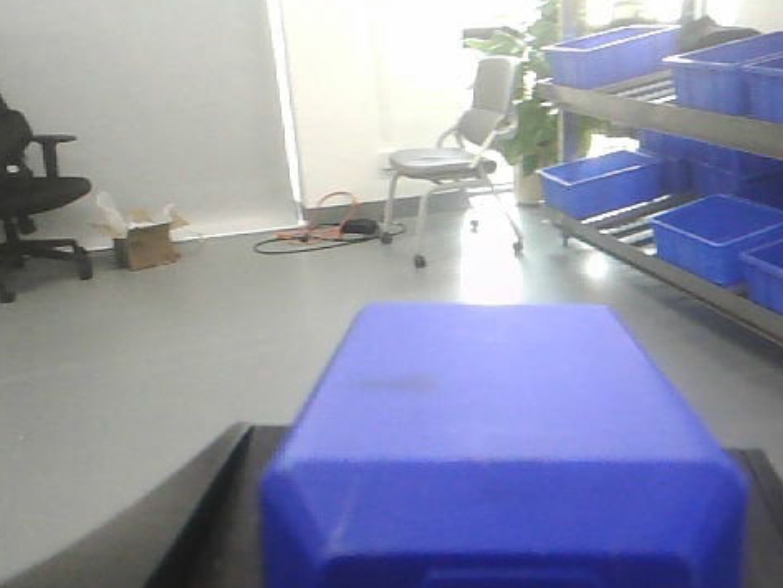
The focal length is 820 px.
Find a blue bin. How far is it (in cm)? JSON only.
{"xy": [502, 542], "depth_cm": 7.0}
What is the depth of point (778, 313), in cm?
228.9
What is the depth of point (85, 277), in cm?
348.3
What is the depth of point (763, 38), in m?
2.407
